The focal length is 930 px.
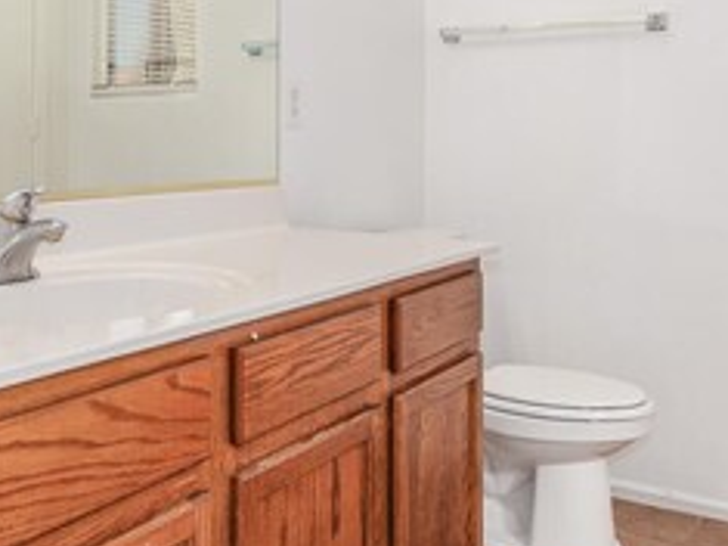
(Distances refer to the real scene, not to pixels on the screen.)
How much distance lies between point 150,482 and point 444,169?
2.02 m

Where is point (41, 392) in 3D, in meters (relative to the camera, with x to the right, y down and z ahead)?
(-0.34, 0.12, 0.97)

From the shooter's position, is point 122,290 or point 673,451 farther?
point 673,451

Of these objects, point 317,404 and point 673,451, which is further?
point 673,451

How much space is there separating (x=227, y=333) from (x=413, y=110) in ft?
5.95

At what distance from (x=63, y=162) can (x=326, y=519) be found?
795 mm

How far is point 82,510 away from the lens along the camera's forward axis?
1.04 meters

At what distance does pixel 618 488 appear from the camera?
2.89m

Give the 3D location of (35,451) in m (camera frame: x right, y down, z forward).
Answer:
(-0.35, 0.18, 0.96)

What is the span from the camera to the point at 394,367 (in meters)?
1.74

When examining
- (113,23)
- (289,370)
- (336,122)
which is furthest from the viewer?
(336,122)

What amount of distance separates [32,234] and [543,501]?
1531 millimetres

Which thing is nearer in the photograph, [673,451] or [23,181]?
[23,181]

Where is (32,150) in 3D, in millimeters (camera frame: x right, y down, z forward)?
(-611, -226, 1630)

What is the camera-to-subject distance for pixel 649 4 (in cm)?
264

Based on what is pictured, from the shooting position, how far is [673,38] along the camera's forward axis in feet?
8.63

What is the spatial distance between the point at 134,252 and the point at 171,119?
326 millimetres

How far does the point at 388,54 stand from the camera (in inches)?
109

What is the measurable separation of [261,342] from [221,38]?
100 cm

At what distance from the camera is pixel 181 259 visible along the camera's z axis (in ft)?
5.90

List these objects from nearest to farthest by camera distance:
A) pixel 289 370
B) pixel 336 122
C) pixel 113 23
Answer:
1. pixel 289 370
2. pixel 113 23
3. pixel 336 122

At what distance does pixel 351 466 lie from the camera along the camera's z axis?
160 centimetres

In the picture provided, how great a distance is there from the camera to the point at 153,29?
1.89 m
